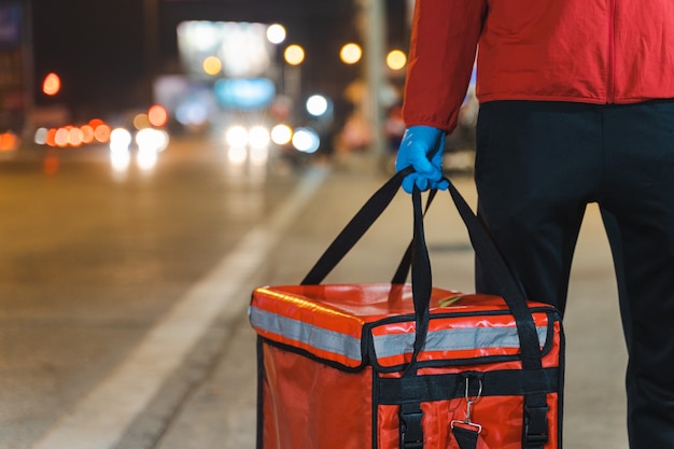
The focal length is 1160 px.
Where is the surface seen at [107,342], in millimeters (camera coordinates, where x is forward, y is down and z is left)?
(5387, 552, 1071)

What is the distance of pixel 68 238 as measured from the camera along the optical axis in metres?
10.3

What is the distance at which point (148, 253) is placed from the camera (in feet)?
29.7

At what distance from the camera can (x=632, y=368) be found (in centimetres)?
274

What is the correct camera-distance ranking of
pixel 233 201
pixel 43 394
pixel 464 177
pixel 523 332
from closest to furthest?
pixel 523 332, pixel 43 394, pixel 233 201, pixel 464 177

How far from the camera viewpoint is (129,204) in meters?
14.4

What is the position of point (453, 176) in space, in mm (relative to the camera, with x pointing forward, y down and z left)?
(19828, -831, -2003)

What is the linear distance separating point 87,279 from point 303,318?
533cm

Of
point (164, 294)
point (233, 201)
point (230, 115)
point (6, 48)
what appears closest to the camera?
point (164, 294)

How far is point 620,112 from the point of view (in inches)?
96.8

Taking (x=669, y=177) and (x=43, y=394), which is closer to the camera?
(x=669, y=177)

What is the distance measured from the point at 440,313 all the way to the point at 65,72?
37.1 m

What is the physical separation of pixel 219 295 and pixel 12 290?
1.30m

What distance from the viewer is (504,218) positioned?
255 cm

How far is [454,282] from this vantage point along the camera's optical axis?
24.2ft

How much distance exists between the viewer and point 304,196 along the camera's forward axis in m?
16.1

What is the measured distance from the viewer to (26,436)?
3760 millimetres

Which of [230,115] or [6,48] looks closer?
[6,48]

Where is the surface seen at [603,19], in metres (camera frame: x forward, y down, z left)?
(2.43, -0.43, -0.56)

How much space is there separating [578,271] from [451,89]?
537 cm

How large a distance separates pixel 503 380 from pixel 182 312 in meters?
4.06

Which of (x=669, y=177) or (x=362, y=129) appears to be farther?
(x=362, y=129)

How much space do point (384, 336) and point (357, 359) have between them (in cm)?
7
